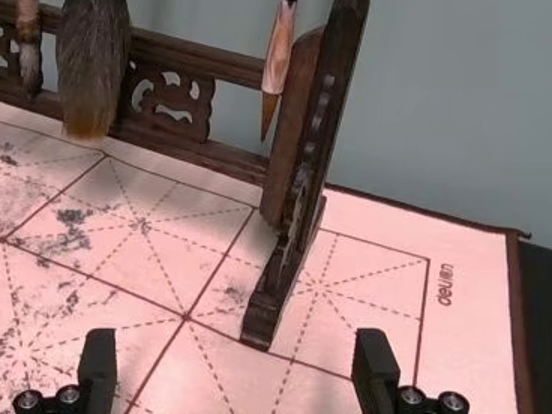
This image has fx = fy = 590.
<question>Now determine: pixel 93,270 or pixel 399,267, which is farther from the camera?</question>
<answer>Farther: pixel 399,267</answer>
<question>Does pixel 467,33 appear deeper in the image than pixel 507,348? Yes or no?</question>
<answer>yes</answer>
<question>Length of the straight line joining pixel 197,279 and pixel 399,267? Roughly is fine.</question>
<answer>roughly 4 inches</answer>
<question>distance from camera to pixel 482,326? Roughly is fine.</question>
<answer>Depth: 12 inches.</answer>
